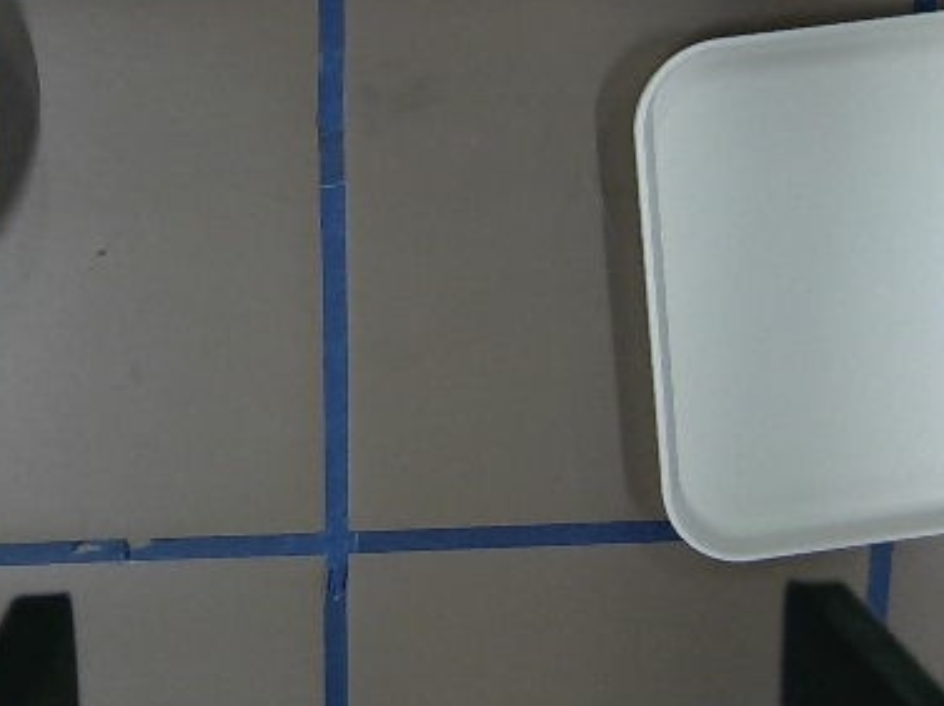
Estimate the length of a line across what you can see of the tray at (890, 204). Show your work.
Physical size: about 22.2 cm
Opposite edges: (879, 22), (920, 534)
Apparent size = sqrt((920 - 879)^2 + (534 - 22)^2) = 514 px
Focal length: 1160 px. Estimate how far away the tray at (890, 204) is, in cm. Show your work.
Distance from the camera = focal length * physical size / apparent size = 1160 * 22.2 / 514 = 50.1 cm
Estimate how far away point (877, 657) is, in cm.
12.4
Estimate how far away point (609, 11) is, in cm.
45.9
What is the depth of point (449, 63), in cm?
46.0
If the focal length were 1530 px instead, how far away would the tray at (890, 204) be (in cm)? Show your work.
Distance from the camera = focal length * physical size / apparent size = 1530 * 22.2 / 514 = 66.1 cm
